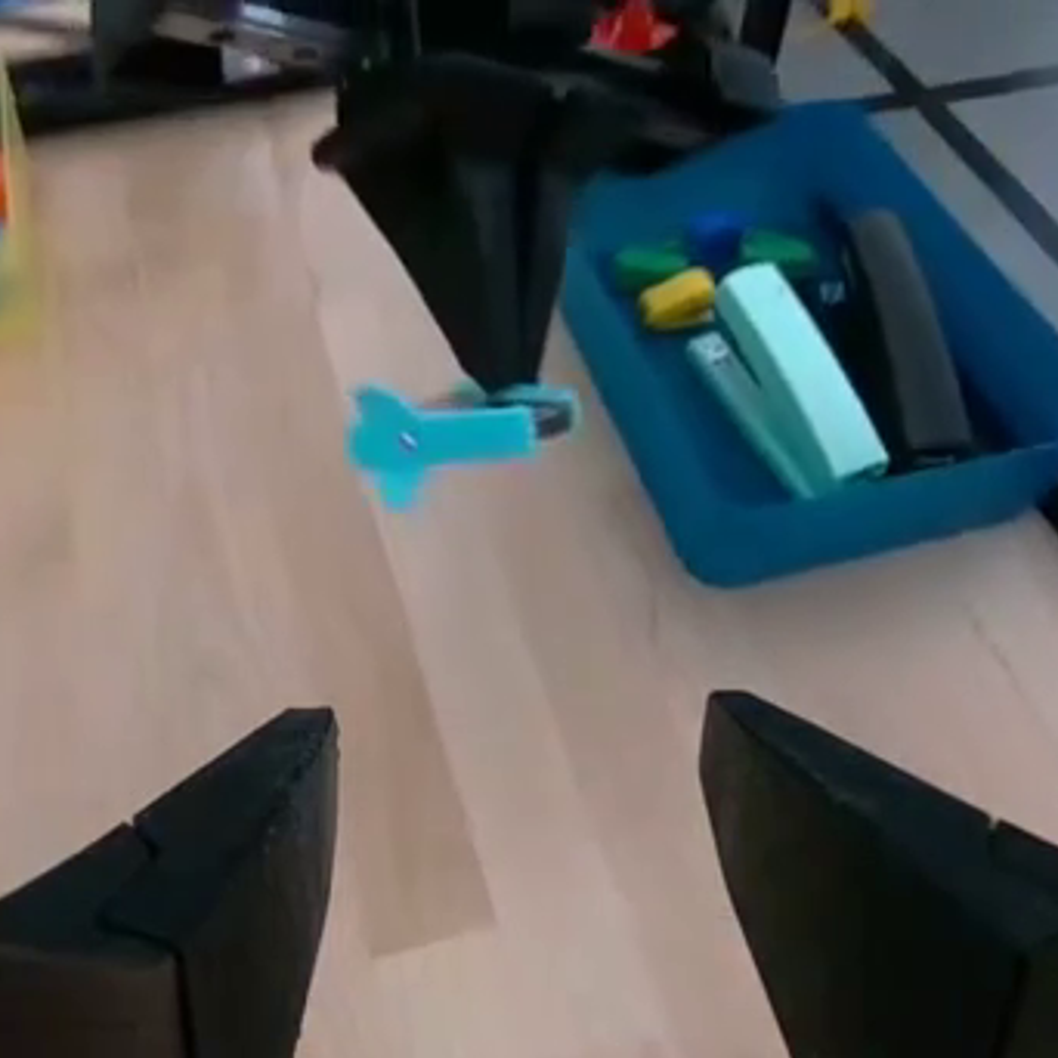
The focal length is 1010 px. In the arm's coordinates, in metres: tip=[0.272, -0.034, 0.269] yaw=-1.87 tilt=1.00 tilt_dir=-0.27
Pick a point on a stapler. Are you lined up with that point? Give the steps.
Stapler: at (784, 366)
Spot straight below the gripper: below the image
Error right in the image ≈ 0.142 m
Error up in the image ≈ 0.293 m
Image right, in the arm's axes = (cos(yaw), sin(yaw)) = (cos(-1.87), sin(-1.87)) = (-0.295, -0.956)
Image up, in the arm's axes = (-sin(yaw), cos(yaw)) = (0.956, -0.295)
Move = error right × image right + error up × image up = 0.142 × (-0.295, -0.956) + 0.293 × (0.956, -0.295) = (0.238, -0.222) m
New position = tip + move = (0.272, -0.034) + (0.238, -0.222) = (0.510, -0.256) m
Distance to move = √(0.238² + (-0.222)²) = 0.325 m
Lined up (within 0.02 m)? 0.325 ≥ 0.02, so no
